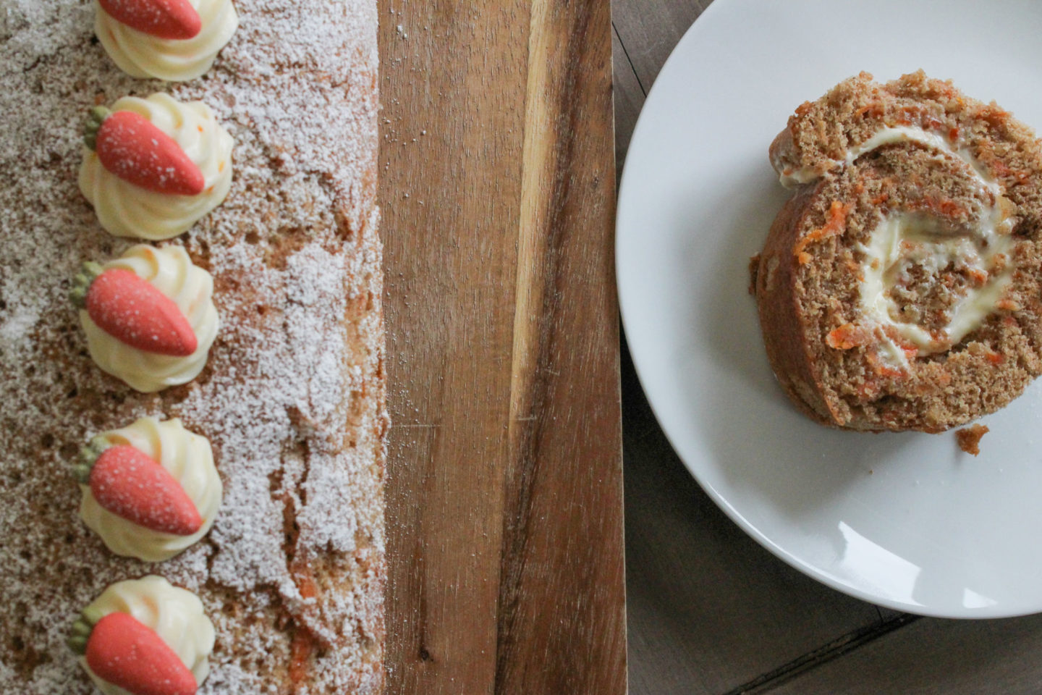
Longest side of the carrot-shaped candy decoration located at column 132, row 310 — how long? Maybe 2.8cm.
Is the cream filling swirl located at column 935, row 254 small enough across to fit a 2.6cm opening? No.
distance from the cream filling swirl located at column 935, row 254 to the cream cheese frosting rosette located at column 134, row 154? Estimated: 19.2cm.
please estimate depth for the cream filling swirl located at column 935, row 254 27.2cm from the camera.
